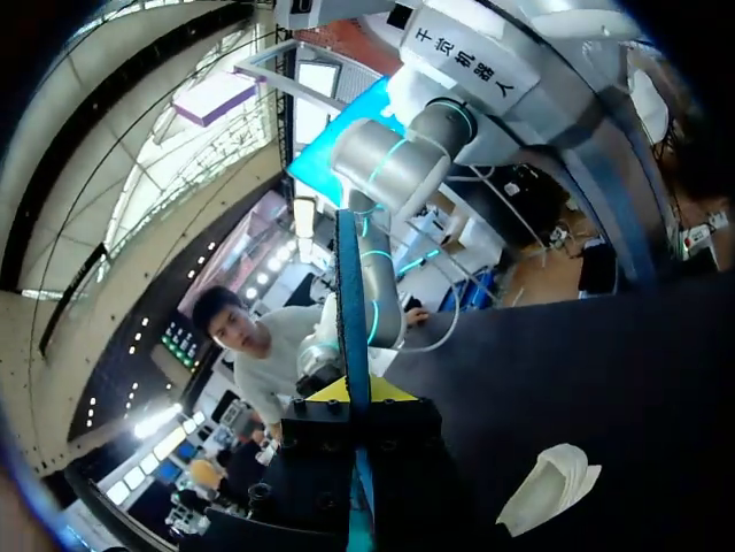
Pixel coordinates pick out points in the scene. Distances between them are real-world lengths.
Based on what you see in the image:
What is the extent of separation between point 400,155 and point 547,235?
77.27 inches

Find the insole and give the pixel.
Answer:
(348,288)

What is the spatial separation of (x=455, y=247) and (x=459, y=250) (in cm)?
4.9

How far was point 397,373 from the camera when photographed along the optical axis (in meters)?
0.910

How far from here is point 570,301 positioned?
383 millimetres

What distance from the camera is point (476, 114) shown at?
0.391 metres

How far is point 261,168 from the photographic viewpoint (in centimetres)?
562.2

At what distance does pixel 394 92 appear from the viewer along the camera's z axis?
0.442 metres

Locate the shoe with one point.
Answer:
[556, 484]

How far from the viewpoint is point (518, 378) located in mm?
400

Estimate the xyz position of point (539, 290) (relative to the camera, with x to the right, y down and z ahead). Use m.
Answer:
(1.246, 0.061, 1.422)

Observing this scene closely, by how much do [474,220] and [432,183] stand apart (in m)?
1.803

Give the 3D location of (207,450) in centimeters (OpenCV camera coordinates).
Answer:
(-402.9, 428.8, 408.1)

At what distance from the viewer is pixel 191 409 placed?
201.66 inches

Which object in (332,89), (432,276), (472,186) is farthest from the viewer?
(432,276)

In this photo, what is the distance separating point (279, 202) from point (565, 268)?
22.174 ft

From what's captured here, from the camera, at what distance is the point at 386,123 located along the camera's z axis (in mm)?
1323

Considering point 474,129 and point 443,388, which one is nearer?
point 474,129

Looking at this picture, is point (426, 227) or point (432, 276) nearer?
point (426, 227)
